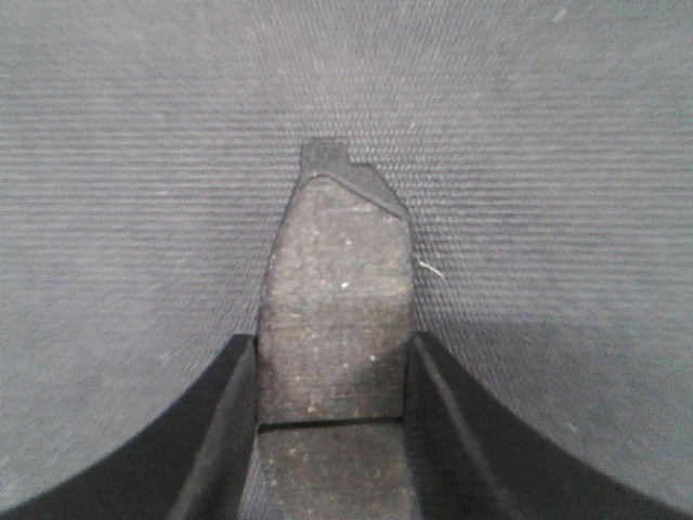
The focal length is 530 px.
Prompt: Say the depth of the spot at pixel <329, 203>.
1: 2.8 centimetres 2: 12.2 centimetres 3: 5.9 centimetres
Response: 2

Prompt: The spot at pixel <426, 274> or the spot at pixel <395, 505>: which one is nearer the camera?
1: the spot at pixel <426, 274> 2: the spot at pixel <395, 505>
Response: 2

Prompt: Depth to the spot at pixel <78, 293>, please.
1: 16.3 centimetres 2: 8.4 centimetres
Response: 1

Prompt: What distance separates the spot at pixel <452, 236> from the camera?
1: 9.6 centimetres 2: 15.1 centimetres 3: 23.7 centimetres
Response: 2

